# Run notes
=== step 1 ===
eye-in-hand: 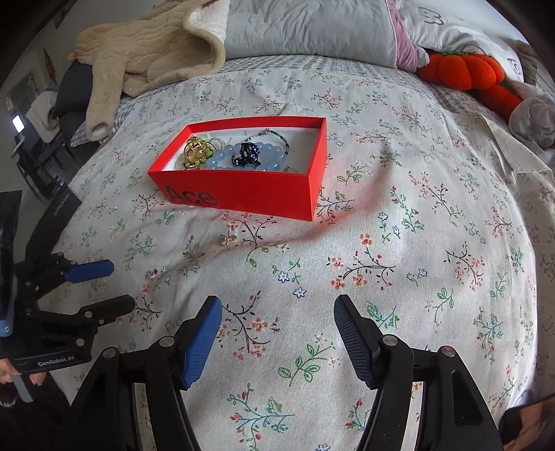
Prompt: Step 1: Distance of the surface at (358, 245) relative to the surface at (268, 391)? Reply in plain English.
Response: approx 133 millimeters

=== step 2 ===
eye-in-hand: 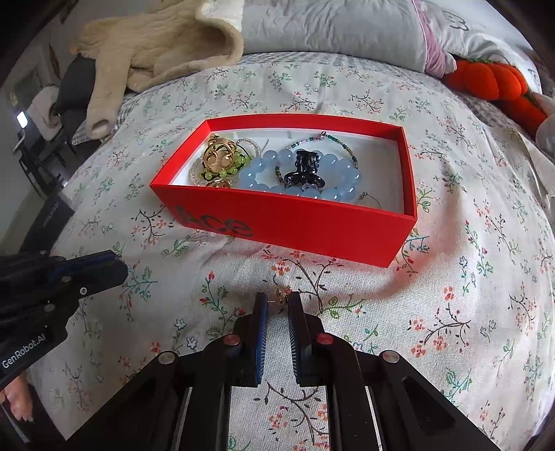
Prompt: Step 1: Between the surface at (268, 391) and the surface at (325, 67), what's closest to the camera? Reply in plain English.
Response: The surface at (268, 391), it seems.

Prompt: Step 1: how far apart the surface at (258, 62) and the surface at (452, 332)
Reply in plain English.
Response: About 673 millimeters apart.

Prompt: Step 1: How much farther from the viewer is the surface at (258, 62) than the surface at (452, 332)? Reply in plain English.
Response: About 301 millimeters.

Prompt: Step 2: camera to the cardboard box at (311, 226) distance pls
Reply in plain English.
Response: 119 millimeters or so.

